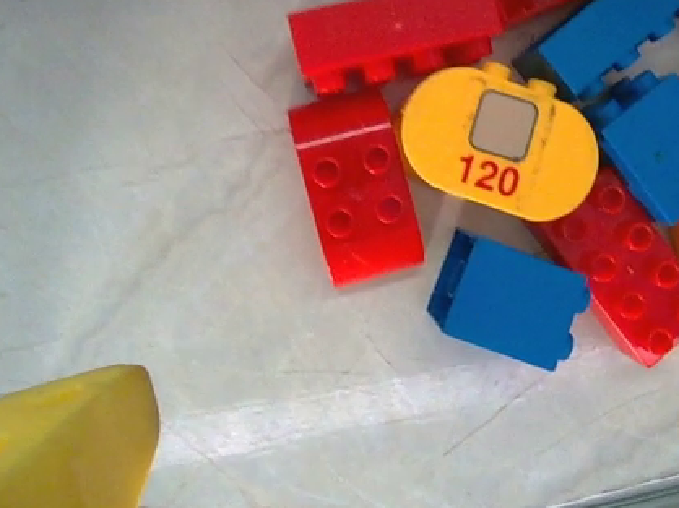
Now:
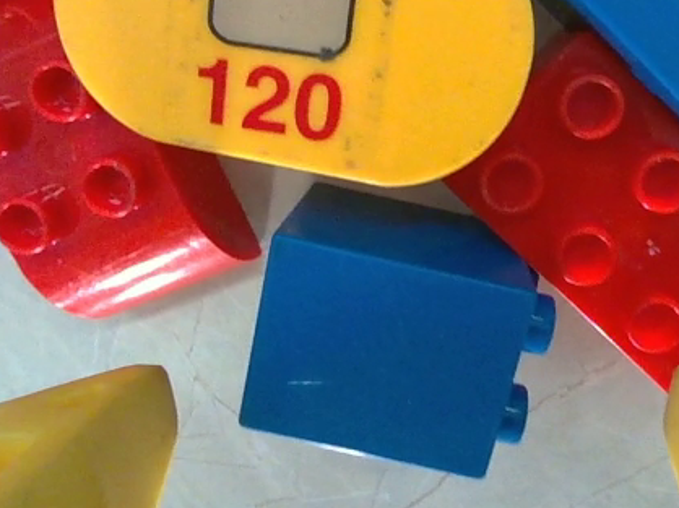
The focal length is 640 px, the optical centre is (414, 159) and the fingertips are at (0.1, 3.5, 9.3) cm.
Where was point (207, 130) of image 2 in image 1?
[459, 184]
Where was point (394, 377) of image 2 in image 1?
[519, 312]
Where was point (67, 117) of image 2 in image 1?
[377, 172]
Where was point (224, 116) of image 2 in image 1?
[468, 179]
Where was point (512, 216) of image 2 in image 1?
[572, 244]
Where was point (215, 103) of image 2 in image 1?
[465, 173]
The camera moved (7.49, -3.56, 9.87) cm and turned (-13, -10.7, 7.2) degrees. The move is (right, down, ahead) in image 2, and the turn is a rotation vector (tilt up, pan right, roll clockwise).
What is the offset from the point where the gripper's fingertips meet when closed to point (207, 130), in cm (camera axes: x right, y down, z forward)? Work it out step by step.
Same point in image 1: (459, 184)
Lens distortion: small
Corrected for the turn = (459, 184) rotated by (13, 10.7, -7.2) degrees = (578, 22)
Shift in x = 578 - 207 = 371 px
Pixels from centre = 578 - 414 = 164 px
Depth = (focal length * move right - pixels from centre * move ahead) / shift = (640 * 7.49 - 164 * 9.87) / 371 = (4793.6 - 1618.68) / 371 = 3174.92 / 371 = 8.6 cm
Right of the camera = (x - centre x) * depth / focal length = (207 - 414) * 8.6 / 640 = -2.8 cm
Down from the camera = (y - centre y) * depth / focal length = (130 - 159) * 8.6 / 640 = -0.4 cm
From the fingertips = (right, down, depth) - fingertips = (-2.8, -0.4, 8.6) - (0.1, 3.5, 9.3) = (-2.9, -3.9, -0.7) cm
If I closed now, would that point be between the fingertips? no
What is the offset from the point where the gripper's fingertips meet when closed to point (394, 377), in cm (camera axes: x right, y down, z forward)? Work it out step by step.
Same point in image 1: (519, 312)
Lens distortion: small
Corrected for the turn = (519, 312) rotated by (13, 10.7, -7.2) degrees = (653, 146)
Shift in x = 653 - 394 = 259 px
Pixels from centre = 653 - 414 = 239 px
Depth = (focal length * move right - pixels from centre * move ahead) / shift = (640 * 7.49 - 239 * 9.87) / 259 = (4793.6 - 2358.93) / 259 = 2434.67 / 259 = 9.4 cm
Right of the camera = (x - centre x) * depth / focal length = (394 - 414) * 9.4 / 640 = -0.3 cm
Down from the camera = (y - centre y) * depth / focal length = (377 - 159) * 9.4 / 640 = 3.2 cm
From the fingertips = (right, down, depth) - fingertips = (-0.3, 3.2, 9.4) - (0.1, 3.5, 9.3) = (-0.4, -0.3, 0.1) cm
If I closed now, would that point be between the fingertips? yes
